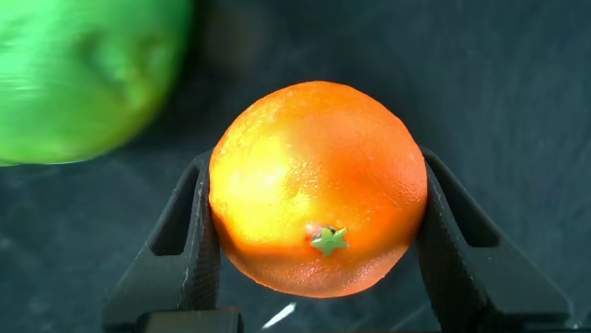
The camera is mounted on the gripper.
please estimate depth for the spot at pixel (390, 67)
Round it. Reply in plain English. The camera is separated from the spot at pixel (390, 67) by 17 centimeters.
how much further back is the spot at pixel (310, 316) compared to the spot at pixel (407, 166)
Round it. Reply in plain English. Behind the spot at pixel (407, 166), at a greater camera distance, sits the spot at pixel (310, 316), by 10 centimeters.
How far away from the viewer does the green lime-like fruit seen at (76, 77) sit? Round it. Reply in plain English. The range from the camera to the green lime-like fruit seen at (76, 77) is 8 centimeters.
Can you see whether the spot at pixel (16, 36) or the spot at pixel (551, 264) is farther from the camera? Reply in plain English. Of the spot at pixel (16, 36) and the spot at pixel (551, 264), the more distant from the viewpoint is the spot at pixel (551, 264).
